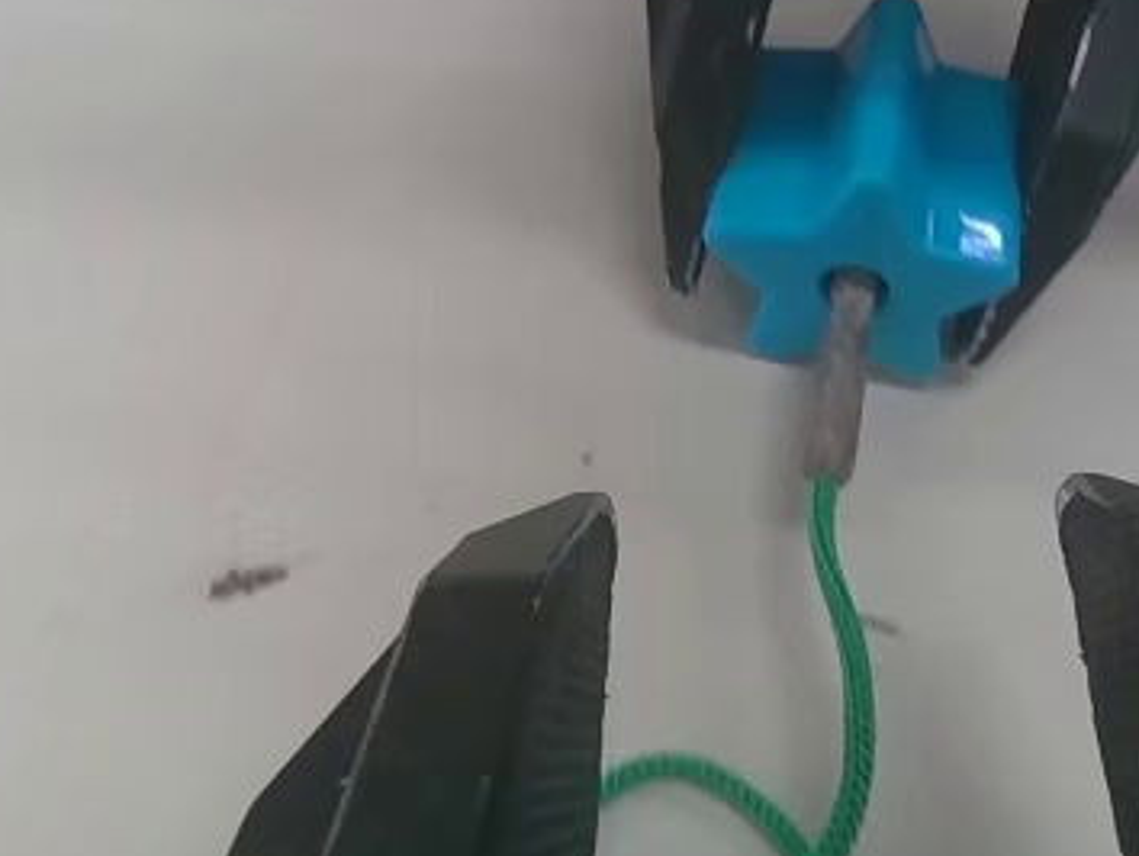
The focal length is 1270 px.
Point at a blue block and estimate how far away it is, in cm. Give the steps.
Location: (873, 156)
Opposite edges: (731, 160), (1018, 200)
Size in the image = √((1018 - 731)² + (200 - 160)²) = 290 px
Physical size ≈ 3.0 cm
Depth = focal length × physical size / size in the image = 1270 × 3.0 / 290 = 13.1 cm
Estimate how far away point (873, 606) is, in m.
0.13
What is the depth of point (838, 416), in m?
0.13
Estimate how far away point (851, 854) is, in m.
0.11
